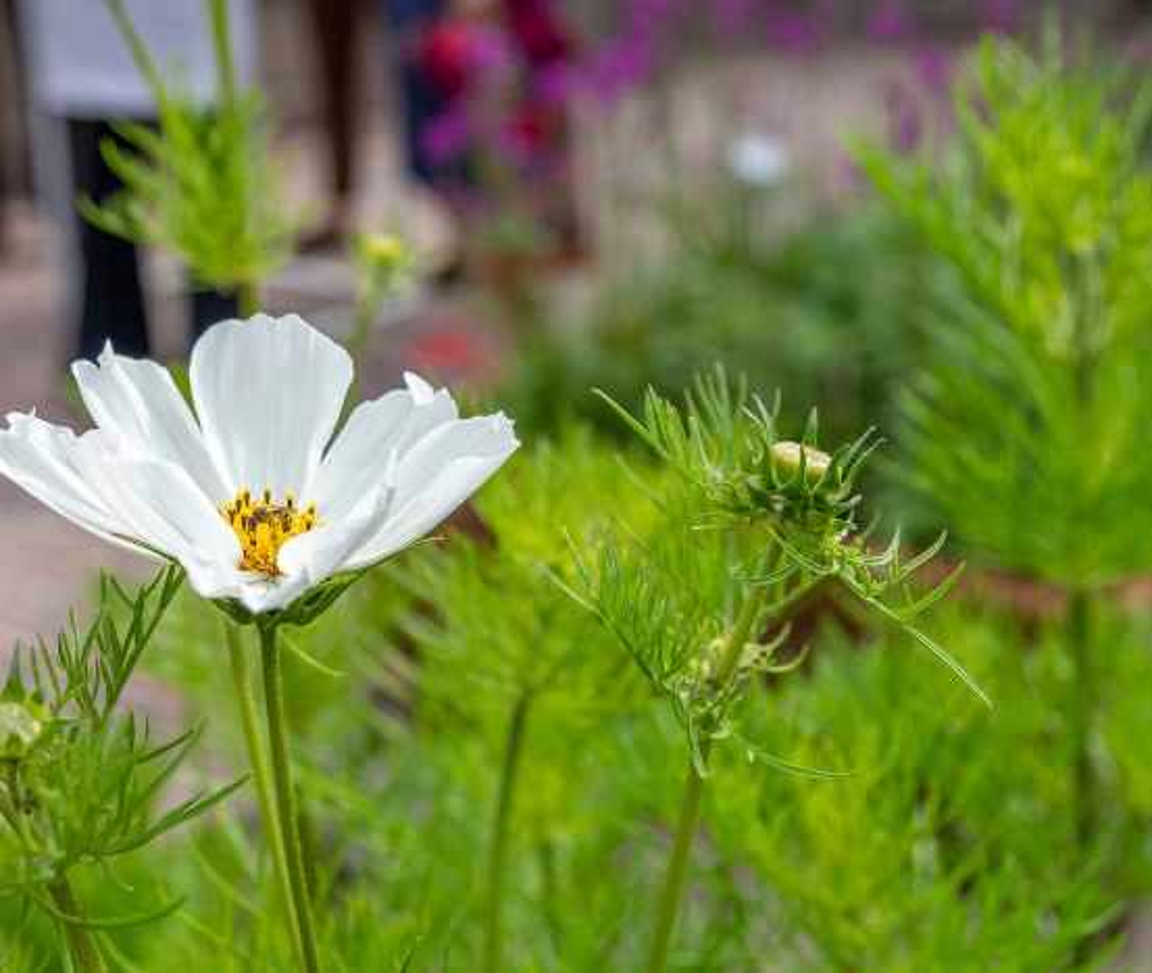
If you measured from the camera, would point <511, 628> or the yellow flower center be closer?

the yellow flower center

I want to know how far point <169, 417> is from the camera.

~12.1 inches

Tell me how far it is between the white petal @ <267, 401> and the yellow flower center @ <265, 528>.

~0.9 inches

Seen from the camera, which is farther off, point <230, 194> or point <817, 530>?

point <230, 194>

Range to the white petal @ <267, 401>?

~12.3 inches

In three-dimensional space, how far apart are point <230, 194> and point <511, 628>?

~5.4 inches

